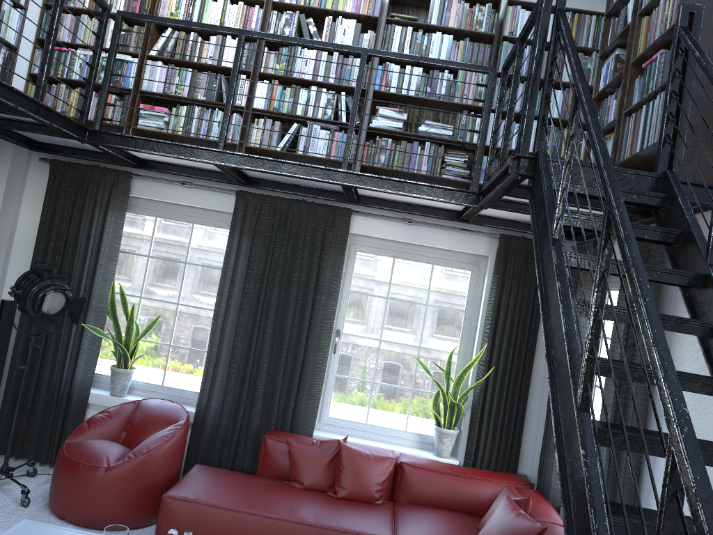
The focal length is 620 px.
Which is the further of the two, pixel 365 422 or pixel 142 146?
pixel 365 422

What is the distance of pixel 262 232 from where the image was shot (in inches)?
191

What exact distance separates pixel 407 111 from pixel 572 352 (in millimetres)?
3419

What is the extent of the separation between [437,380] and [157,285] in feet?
7.94

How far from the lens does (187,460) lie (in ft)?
15.7

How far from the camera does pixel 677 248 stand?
8.28 ft

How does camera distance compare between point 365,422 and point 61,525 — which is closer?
point 61,525

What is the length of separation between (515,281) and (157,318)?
2863 millimetres

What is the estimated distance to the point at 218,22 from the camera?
4.82m

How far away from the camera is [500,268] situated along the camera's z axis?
4.73 m

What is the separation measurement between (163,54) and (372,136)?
176 centimetres

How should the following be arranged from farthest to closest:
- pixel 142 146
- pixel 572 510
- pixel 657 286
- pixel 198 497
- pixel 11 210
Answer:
pixel 11 210
pixel 142 146
pixel 198 497
pixel 657 286
pixel 572 510

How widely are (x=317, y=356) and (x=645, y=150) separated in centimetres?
277

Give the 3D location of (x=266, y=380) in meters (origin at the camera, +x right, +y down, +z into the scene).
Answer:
(-0.70, 1.06, 4.78)

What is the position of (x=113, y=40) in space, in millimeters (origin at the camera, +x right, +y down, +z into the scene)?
(-1633, -1359, 4152)

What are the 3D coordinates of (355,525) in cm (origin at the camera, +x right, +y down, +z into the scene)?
(-1, 173, 378)

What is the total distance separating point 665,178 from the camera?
9.02ft

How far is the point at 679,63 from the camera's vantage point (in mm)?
2838

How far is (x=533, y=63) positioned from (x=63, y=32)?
383 centimetres

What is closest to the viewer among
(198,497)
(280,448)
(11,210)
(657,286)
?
(657,286)

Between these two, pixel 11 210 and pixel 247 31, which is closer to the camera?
pixel 247 31

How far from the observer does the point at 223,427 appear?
4.74 metres

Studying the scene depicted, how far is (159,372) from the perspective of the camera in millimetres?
5056
